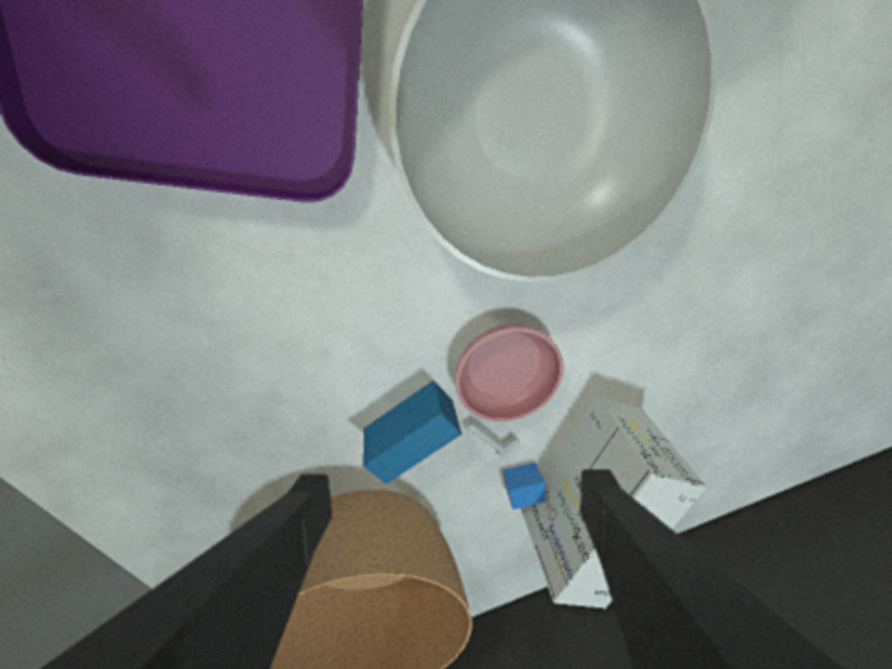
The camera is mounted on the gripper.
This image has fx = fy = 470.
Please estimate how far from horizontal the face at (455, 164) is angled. 30°
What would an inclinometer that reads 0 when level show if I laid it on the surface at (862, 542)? 90°
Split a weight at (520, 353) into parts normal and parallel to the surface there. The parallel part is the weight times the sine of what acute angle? 0°
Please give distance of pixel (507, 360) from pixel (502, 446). 77 mm
